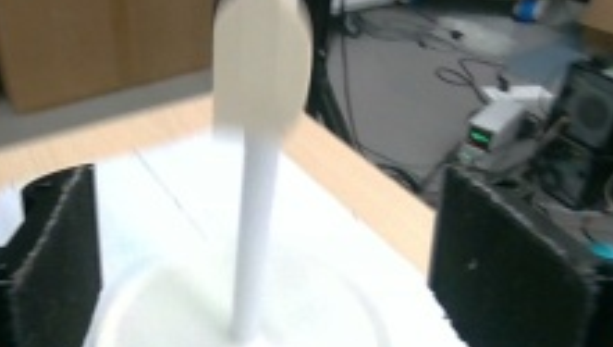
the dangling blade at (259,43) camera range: 11 inches
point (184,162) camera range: 24 inches
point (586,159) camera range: 65 inches
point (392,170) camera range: 71 inches
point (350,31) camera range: 103 inches
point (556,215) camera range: 67 inches
